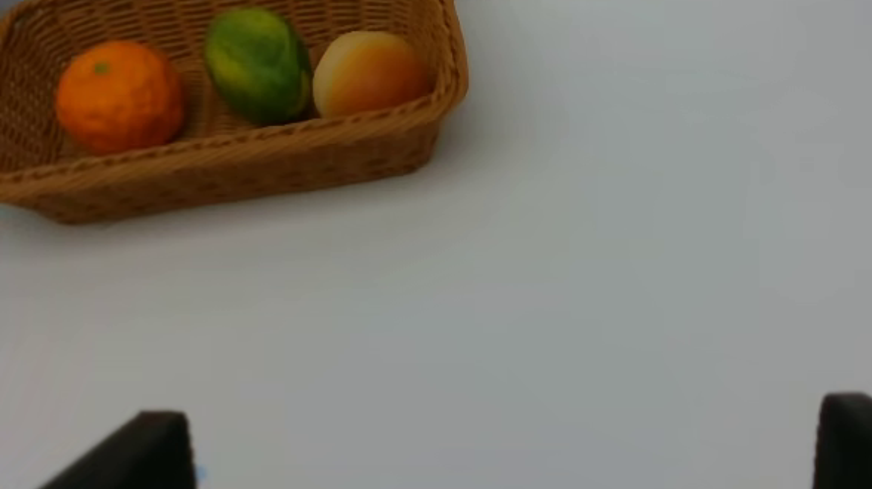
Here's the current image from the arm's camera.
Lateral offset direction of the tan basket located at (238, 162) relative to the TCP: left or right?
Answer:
left
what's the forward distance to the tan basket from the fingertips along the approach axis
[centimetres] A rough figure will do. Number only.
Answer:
37
